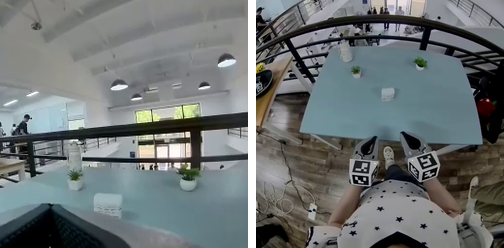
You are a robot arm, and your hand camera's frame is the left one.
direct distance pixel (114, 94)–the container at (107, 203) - 21.7 ft.
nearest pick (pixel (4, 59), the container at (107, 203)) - The container at (107, 203).
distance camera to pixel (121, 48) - 15.5 ft.
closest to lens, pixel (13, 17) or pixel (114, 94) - Pixel (13, 17).
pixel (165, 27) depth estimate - 13.4 ft.
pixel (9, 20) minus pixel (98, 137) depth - 3.5 ft.
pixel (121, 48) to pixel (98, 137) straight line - 14.6 ft.
